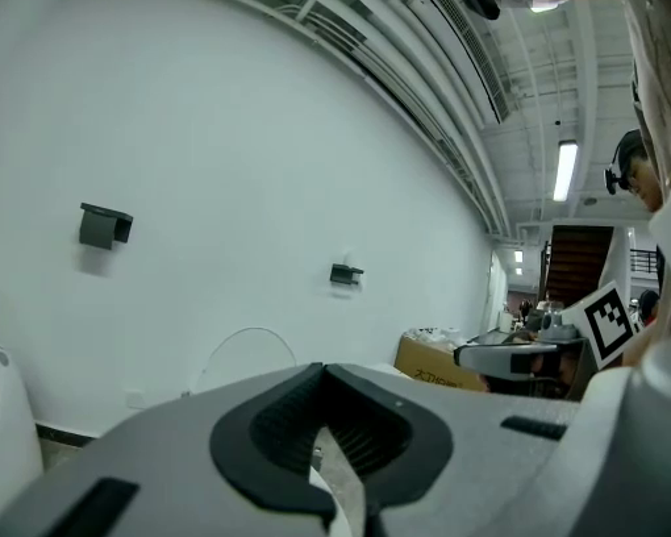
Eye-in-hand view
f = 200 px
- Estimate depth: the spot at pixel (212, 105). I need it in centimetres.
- About 64.6 centimetres.
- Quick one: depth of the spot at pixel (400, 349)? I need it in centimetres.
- About 163.3 centimetres.
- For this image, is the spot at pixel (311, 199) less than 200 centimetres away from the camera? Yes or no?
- Yes.
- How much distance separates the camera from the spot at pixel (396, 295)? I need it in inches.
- About 61.4 inches.
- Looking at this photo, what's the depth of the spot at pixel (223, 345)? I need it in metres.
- About 0.511 metres.
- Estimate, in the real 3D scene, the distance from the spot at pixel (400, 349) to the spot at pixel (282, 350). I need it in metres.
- About 1.337 metres.
